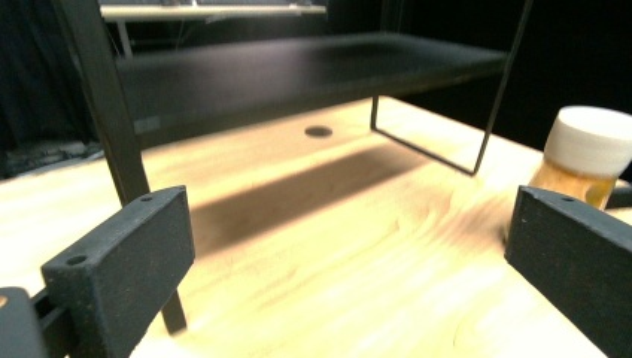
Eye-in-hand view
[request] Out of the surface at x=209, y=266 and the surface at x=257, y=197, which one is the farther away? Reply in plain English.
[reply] The surface at x=257, y=197, it's more distant.
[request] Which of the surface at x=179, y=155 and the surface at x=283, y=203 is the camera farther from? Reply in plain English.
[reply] The surface at x=179, y=155 is farther.
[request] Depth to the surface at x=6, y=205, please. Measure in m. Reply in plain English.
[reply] I'd say 0.269m.
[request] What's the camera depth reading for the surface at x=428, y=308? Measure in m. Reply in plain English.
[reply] That's 0.191m.
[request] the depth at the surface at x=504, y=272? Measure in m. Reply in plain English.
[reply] Somewhere near 0.217m.
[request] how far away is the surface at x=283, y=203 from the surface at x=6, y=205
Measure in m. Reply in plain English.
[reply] My estimate is 0.232m.
